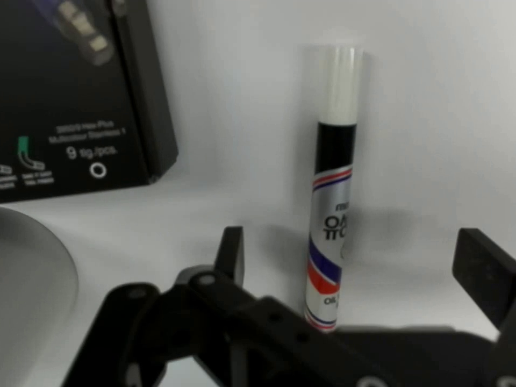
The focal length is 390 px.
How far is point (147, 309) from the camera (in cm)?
10.2
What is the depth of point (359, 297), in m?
0.19
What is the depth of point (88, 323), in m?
0.19
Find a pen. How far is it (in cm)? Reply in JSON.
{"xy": [332, 215], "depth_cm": 15.9}
